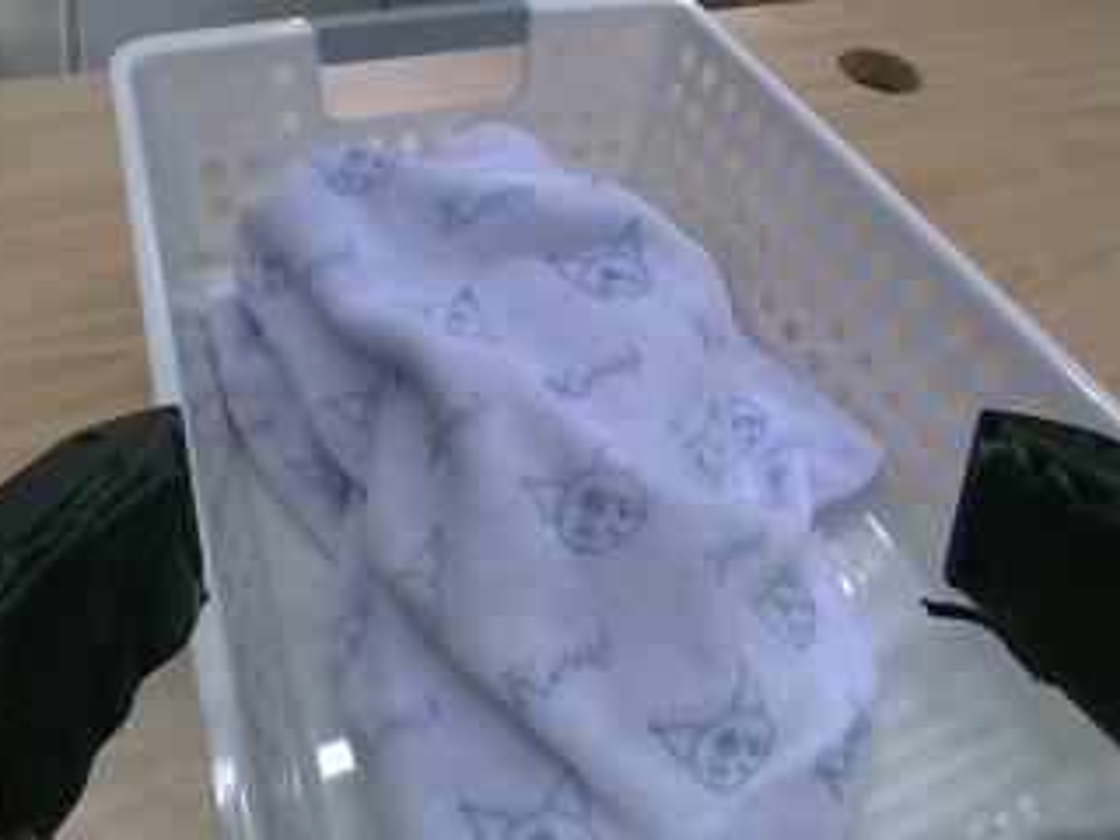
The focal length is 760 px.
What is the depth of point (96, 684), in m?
0.07
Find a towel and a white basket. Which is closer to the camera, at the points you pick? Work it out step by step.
Towel: pixel (551, 463), depth ≈ 17.0 cm
White basket: pixel (649, 103), depth ≈ 31.1 cm
Depths: 17.0 < 31.1
Closer to the camera: towel
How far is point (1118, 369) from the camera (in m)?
0.30
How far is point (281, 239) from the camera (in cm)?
20.7
